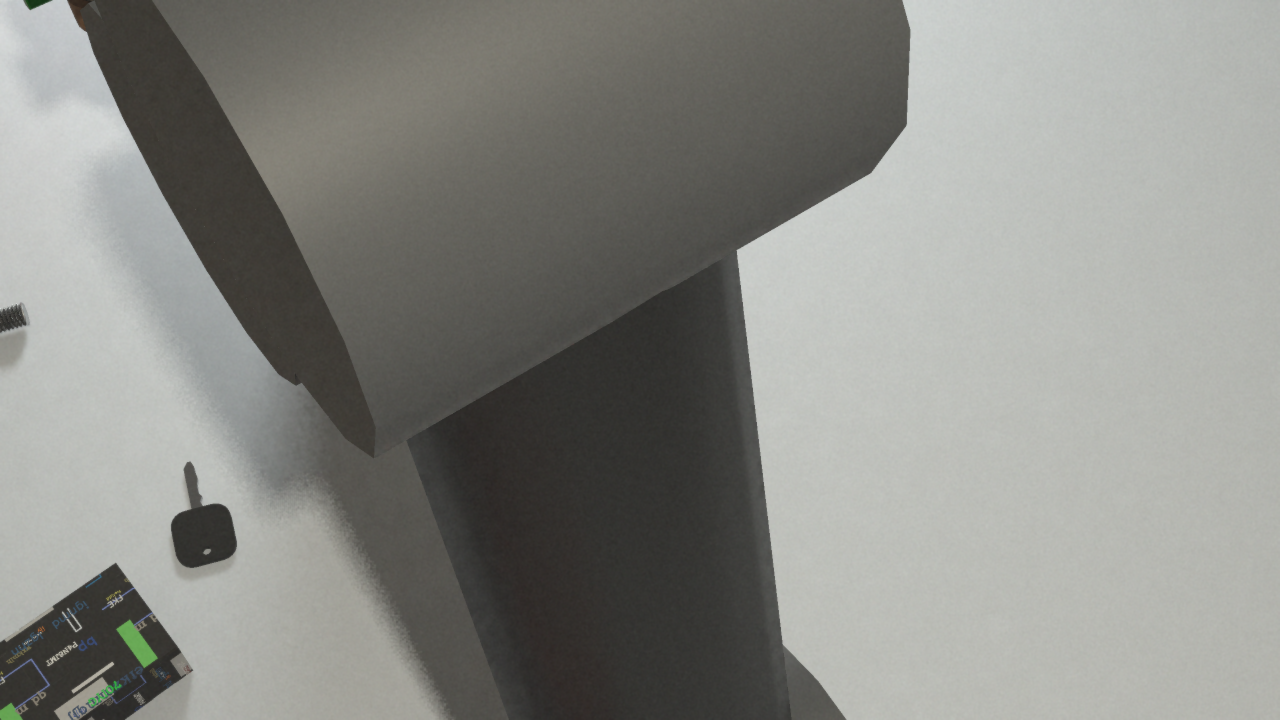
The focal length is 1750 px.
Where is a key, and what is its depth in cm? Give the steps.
Position in the image: (202, 528)
Endpoints: (173, 518), (226, 507)
Size in the image = √((226 - 173)² + (518 - 507)²) = 54 px
Actual size ≈ 2.4 cm
Distance from the camera = focal length · actual size / size in the image = 1750 · 2.4 / 54 = 77.8 cm
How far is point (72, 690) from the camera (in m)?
0.735
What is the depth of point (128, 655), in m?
0.743
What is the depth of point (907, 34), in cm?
31.6
